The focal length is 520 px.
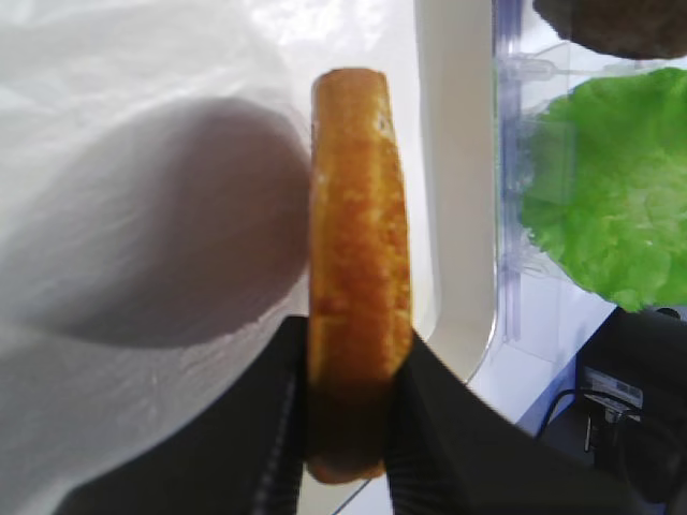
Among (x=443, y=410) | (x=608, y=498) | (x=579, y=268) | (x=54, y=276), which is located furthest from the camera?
(x=579, y=268)

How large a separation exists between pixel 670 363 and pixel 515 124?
0.285m

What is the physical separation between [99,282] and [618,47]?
19.5cm

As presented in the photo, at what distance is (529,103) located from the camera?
9.60 inches

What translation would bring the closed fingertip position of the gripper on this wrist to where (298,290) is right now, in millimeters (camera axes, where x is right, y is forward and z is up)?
(-17, 61, 8)

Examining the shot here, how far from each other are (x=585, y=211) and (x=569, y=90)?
5.7 cm

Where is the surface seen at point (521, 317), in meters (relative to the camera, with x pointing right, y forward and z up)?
(0.100, 0.298, -0.047)

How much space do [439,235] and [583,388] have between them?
1.069 ft

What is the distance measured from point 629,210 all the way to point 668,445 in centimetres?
27.3

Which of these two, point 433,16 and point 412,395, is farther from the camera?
point 433,16

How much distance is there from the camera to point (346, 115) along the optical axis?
0.338 feet

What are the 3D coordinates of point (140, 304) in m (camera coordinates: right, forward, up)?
(-0.056, 0.146, -0.020)

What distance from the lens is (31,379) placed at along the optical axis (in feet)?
0.434

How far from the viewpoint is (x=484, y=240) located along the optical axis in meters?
0.216

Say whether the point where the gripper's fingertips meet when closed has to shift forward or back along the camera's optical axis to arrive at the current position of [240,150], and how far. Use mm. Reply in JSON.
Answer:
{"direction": "forward", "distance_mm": 28}

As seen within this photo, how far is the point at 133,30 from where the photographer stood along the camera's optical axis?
124 millimetres

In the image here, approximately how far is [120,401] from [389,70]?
0.435 feet

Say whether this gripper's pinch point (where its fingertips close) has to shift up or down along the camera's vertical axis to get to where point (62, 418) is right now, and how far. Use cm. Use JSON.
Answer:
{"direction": "down", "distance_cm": 2.1}

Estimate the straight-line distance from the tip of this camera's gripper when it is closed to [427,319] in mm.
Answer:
127

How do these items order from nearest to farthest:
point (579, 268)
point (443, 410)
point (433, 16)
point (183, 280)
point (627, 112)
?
point (443, 410) → point (183, 280) → point (433, 16) → point (627, 112) → point (579, 268)

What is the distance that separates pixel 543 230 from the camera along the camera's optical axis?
264 mm

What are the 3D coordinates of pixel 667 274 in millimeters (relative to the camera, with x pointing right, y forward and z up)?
(148, 244, -19)

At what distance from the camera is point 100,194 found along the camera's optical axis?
0.131 metres

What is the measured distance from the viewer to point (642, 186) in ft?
0.771

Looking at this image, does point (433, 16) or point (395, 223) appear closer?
point (395, 223)

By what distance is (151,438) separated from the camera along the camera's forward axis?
161 mm

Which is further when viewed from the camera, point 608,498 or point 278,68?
point 278,68
